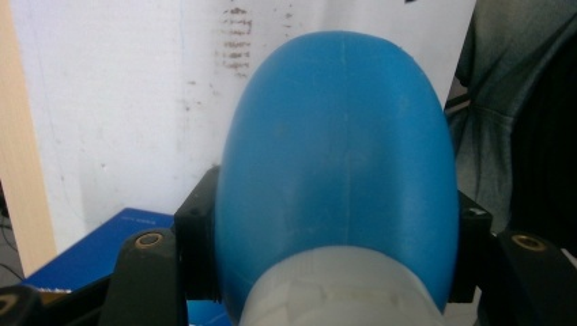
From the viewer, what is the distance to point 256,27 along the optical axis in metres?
0.318

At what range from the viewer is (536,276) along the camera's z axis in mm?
60

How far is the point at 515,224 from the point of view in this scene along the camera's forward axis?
0.457 meters

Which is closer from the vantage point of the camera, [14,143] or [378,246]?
[378,246]

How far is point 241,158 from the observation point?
7.5 cm

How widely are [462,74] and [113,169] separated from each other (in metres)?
0.534

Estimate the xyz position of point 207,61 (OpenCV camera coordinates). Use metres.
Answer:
(-0.092, -0.116, 0.334)

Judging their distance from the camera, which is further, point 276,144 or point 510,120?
point 510,120

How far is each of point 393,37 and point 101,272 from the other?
0.383 m

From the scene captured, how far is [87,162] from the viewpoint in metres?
0.393

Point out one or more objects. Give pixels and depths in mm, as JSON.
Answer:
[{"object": "blue bottle", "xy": [340, 155], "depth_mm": 68}]

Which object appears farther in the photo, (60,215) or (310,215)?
(60,215)

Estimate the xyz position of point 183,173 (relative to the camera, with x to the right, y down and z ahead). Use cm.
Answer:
(-13.8, 1.3, 38.5)

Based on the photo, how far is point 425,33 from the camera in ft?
1.000

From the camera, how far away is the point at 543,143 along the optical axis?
38.8 centimetres

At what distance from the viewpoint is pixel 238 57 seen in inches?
12.98

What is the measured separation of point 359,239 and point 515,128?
0.465 meters

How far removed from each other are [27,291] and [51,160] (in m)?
0.434
